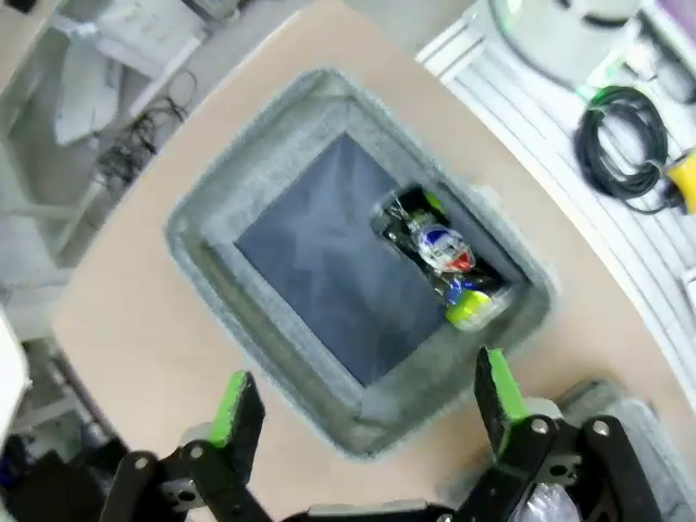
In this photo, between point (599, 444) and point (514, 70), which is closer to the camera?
point (599, 444)

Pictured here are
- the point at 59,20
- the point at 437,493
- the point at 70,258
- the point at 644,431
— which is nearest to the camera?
the point at 644,431

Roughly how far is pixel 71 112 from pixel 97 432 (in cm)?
145.5

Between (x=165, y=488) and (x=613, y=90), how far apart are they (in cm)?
59.4

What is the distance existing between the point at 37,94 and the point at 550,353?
248.0 cm

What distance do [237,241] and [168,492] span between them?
0.322 meters

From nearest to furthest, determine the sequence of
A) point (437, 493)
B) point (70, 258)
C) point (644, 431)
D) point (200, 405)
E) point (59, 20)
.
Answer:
point (644, 431) < point (437, 493) < point (200, 405) < point (59, 20) < point (70, 258)

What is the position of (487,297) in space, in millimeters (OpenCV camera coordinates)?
(115, 25, 312)

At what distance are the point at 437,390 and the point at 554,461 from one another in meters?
0.266

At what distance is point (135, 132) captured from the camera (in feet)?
4.474

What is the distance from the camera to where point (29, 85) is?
153.2cm

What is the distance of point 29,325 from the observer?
1365 millimetres

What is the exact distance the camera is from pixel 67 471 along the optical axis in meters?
0.862

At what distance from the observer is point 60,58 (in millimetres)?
1485

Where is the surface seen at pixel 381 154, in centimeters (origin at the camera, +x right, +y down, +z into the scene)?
(3.1, -10.6, 36.4)

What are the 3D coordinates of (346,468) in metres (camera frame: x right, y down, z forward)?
(-0.002, 0.219, 0.393)

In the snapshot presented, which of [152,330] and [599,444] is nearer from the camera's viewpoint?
[599,444]

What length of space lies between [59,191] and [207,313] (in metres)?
1.633

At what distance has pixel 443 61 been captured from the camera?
484 mm

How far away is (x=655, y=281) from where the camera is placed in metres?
0.438

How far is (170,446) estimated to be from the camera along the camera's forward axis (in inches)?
17.15

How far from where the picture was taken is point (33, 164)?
1.524 metres
